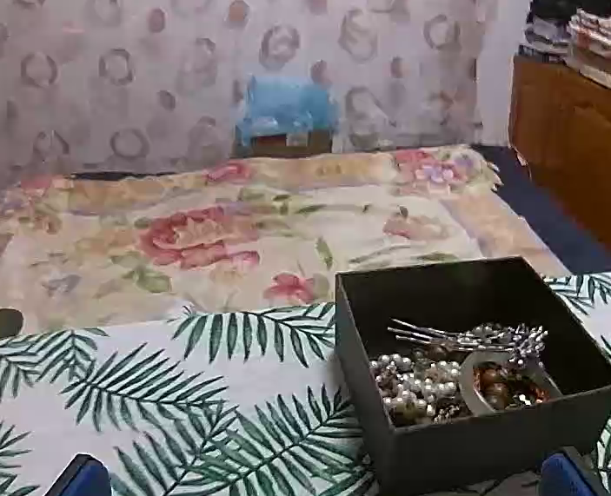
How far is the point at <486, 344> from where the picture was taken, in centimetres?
Its depth is about 31.3 centimetres.
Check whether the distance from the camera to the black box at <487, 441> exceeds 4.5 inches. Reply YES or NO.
YES.
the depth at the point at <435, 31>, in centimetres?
Around 199.3 centimetres.
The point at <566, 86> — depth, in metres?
Somewhere near 1.793 metres.
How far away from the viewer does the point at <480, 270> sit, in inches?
13.2 inches.
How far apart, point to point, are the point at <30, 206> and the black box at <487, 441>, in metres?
It comes to 1.299 metres.
